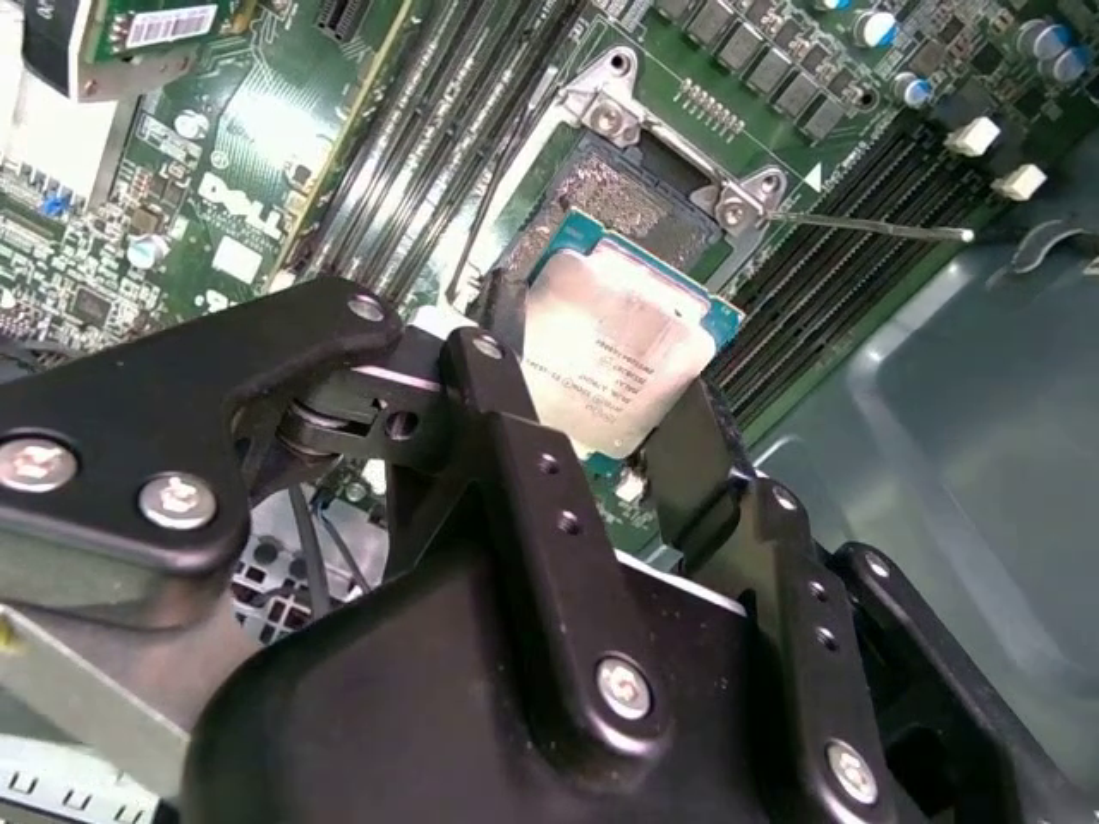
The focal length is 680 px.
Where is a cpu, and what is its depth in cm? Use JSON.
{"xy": [627, 335], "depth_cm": 15.0}
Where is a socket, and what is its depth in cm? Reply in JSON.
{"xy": [639, 181], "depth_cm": 19.9}
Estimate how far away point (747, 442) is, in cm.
25.0
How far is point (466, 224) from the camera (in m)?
0.209
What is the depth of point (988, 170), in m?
0.184
